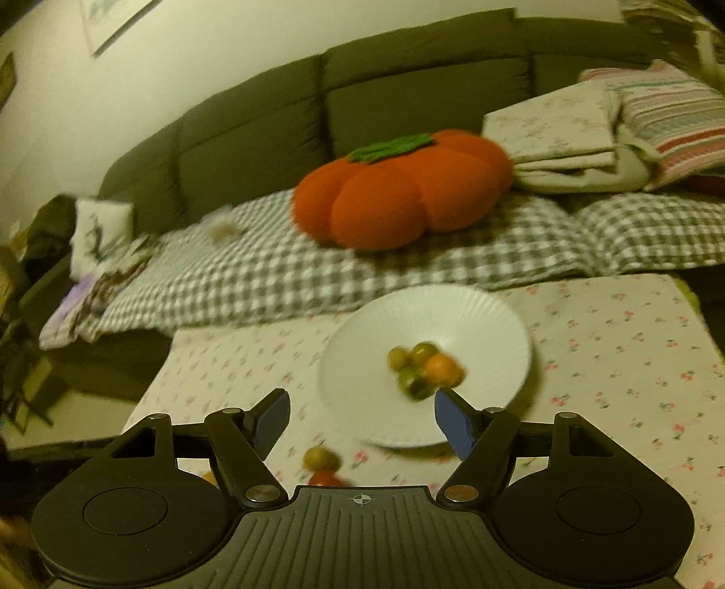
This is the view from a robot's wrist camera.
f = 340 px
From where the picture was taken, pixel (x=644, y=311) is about 12 inches away.
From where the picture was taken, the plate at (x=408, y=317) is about 15 inches away.
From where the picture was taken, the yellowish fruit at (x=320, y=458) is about 11 inches away.
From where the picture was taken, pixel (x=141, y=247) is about 36 inches away.
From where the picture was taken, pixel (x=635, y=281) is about 13 inches away.
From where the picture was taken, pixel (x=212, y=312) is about 21 inches away.
